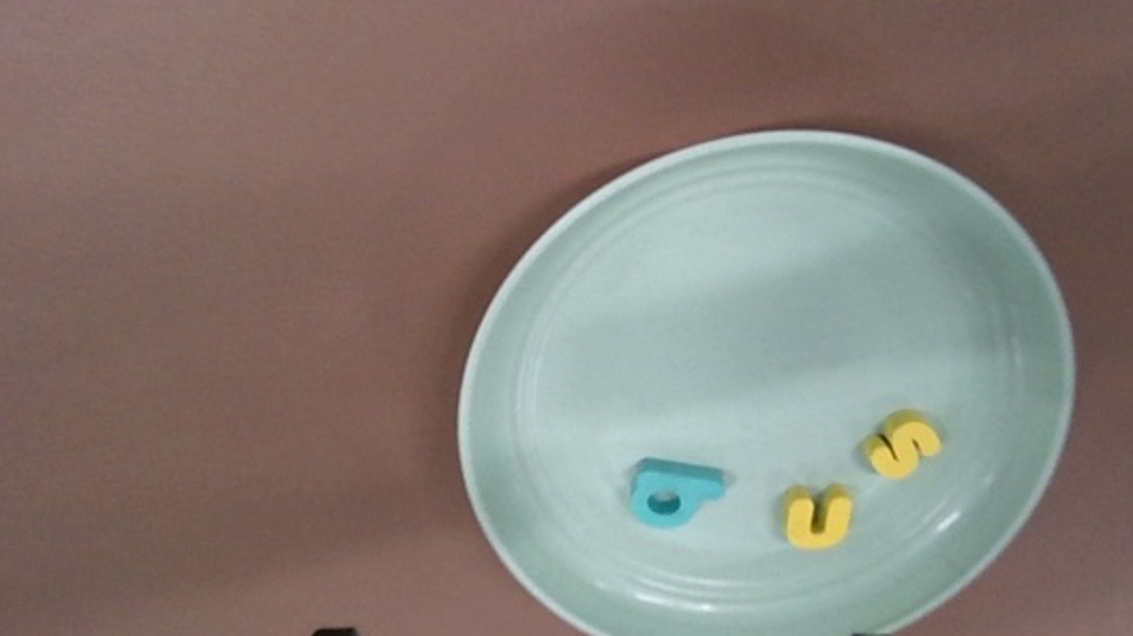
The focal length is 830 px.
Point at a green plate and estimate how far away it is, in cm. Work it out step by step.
Location: (622, 292)
Edges: (476, 514), (1054, 283)
Apparent span = sqrt((1054 - 476)^2 + (514 - 283)^2) = 622 px
Actual span ≈ 19.6 cm
Distance = focal length * actual span / apparent span = 830 * 19.6 / 622 = 26.2 cm
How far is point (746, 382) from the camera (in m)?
0.284
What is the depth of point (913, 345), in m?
0.283
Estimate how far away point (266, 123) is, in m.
0.237
